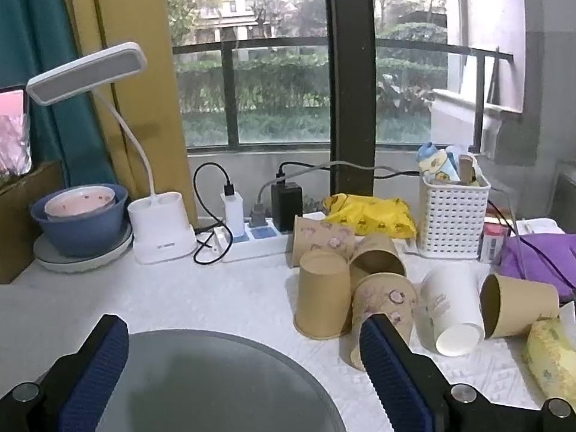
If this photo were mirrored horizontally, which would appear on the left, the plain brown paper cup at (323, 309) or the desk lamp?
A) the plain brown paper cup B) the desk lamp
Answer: A
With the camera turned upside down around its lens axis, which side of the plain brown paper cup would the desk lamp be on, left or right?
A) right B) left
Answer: A
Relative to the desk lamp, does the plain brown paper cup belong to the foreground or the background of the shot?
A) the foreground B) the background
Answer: A
